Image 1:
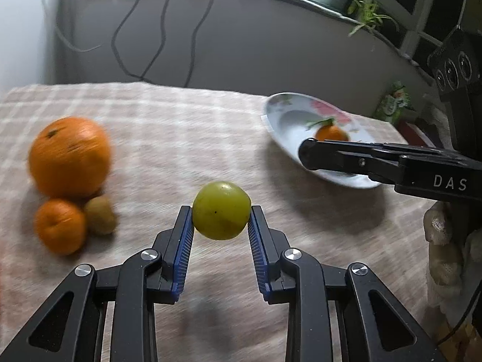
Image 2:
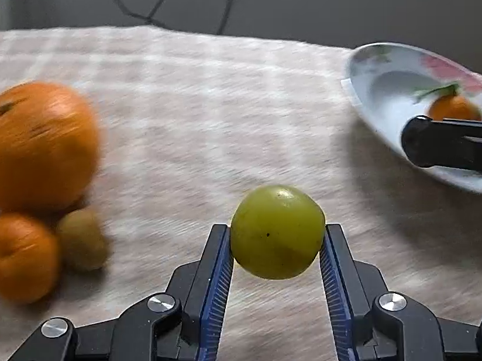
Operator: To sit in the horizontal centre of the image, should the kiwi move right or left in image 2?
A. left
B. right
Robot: B
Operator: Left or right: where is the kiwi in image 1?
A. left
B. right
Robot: A
